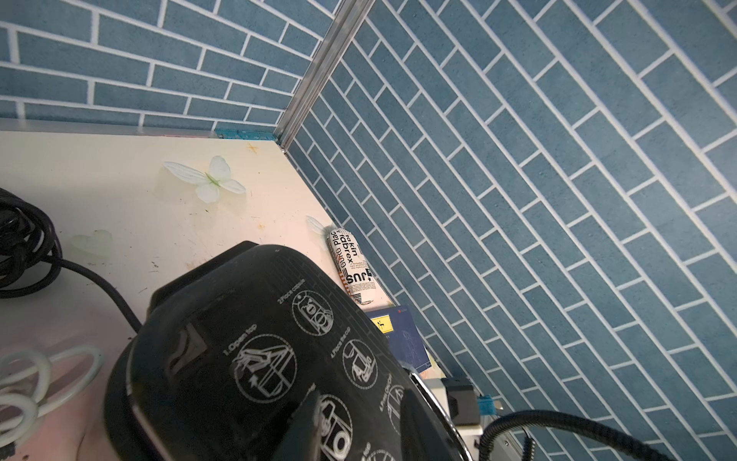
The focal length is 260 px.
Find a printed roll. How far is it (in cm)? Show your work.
Pixel: (357, 277)
Opposite edges: (333, 229), (370, 302)
Size in pixels = sqrt((370 - 333)^2 + (302 - 229)^2) = 82 px
Real size: about 15.3 cm
Distance from the camera = focal length * real size / size in pixels = 260 * 15.3 / 82 = 48.5 cm
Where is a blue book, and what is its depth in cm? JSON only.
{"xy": [392, 319], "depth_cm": 52.9}
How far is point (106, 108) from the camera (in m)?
0.363
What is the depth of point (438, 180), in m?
0.513
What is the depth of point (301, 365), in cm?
9.8
